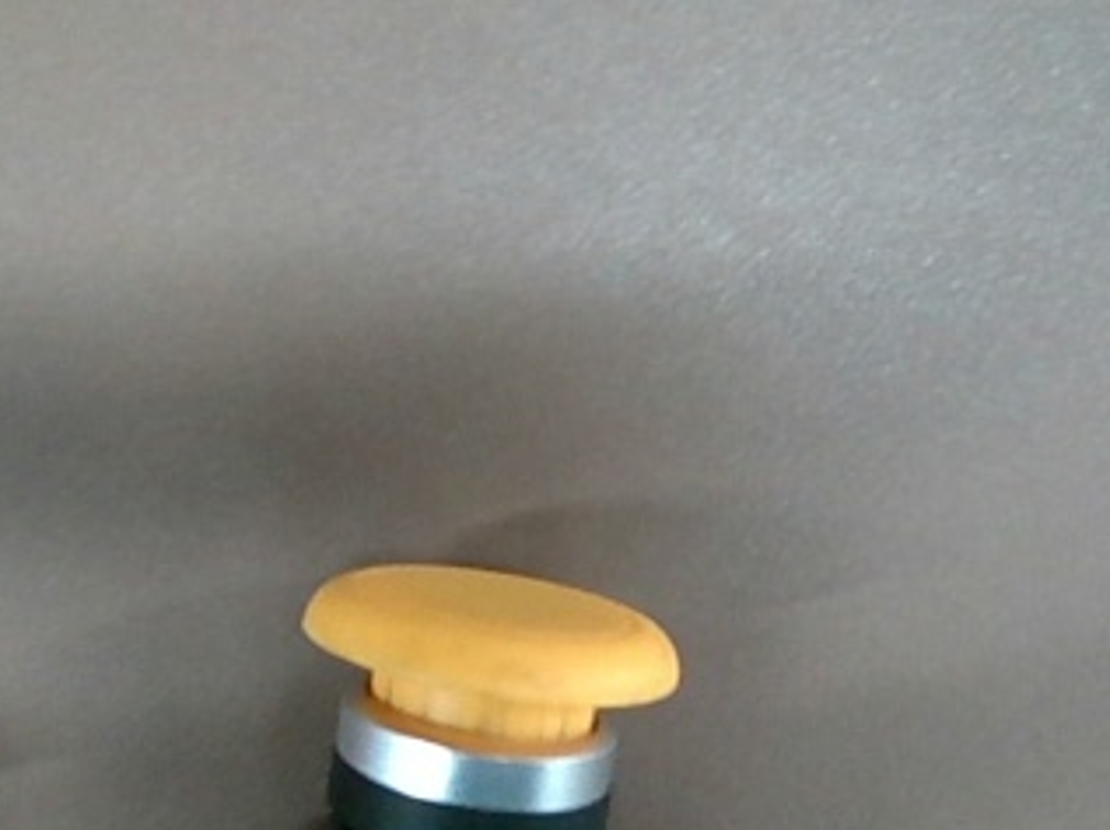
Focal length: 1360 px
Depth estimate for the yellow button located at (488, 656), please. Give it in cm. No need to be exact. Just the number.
14
